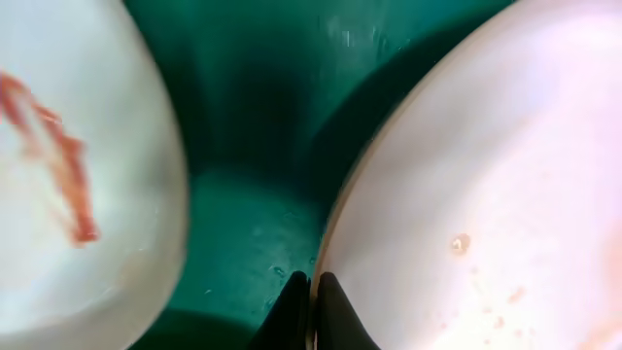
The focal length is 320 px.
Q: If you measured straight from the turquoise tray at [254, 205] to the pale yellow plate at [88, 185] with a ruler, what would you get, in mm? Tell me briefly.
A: Straight-line distance, the turquoise tray at [254, 205] to the pale yellow plate at [88, 185]: 54 mm.
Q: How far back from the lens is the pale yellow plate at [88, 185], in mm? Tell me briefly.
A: In this image, the depth of the pale yellow plate at [88, 185] is roughly 102 mm.
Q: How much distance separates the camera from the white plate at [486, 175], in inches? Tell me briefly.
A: Looking through the camera, the white plate at [486, 175] is about 4.2 in away.
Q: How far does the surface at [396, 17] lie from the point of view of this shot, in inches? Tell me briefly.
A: The distance from the camera to the surface at [396, 17] is 3.8 in.
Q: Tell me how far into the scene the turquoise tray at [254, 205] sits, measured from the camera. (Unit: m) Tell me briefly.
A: The distance between the lens and the turquoise tray at [254, 205] is 0.117 m.
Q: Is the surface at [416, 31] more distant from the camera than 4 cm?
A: Yes
